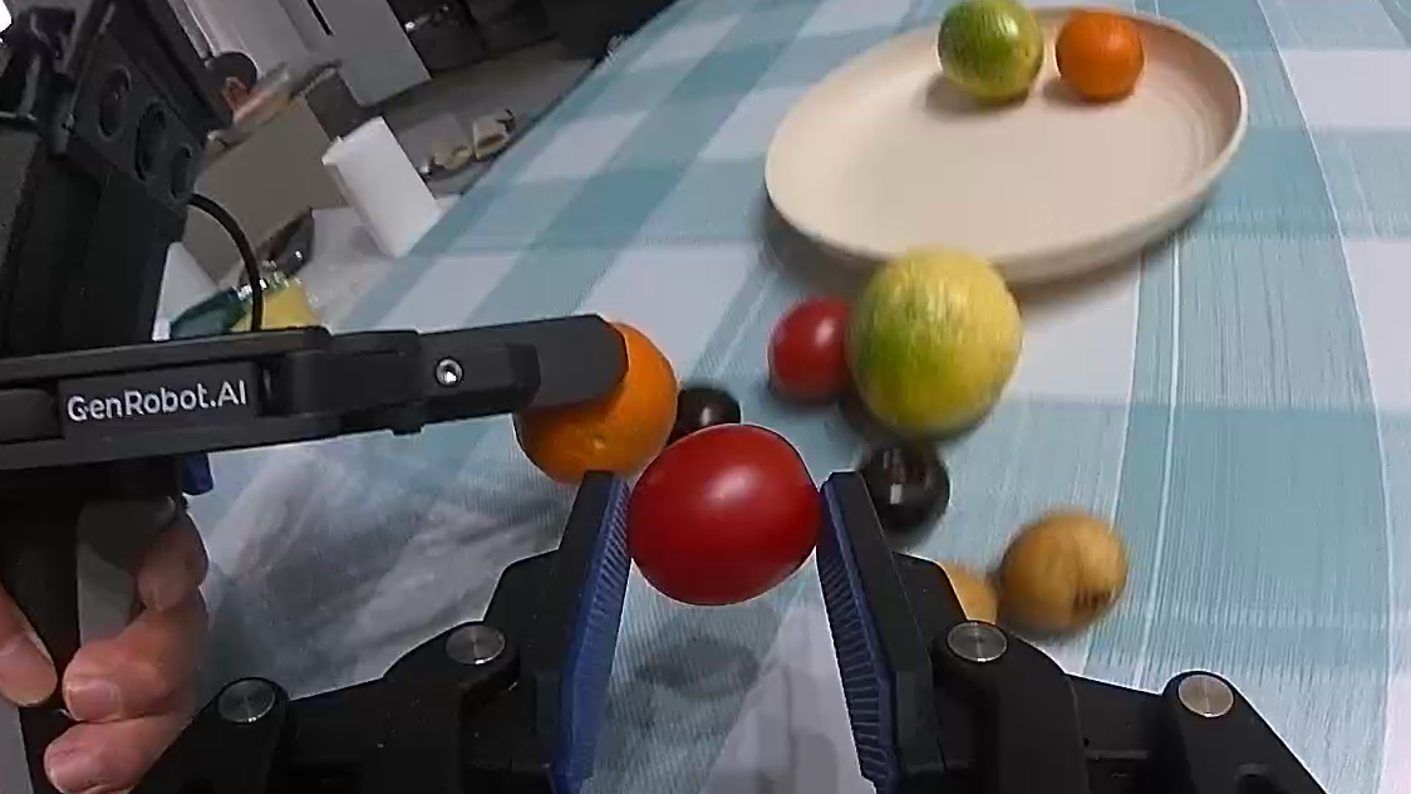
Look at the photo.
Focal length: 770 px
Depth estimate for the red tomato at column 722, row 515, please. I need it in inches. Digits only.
4.5

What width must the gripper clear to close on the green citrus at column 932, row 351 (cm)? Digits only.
4.6

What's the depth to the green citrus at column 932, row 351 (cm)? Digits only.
19.6

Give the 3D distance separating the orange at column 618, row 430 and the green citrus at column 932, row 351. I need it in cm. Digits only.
8.3

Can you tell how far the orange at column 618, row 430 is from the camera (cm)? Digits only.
18.1

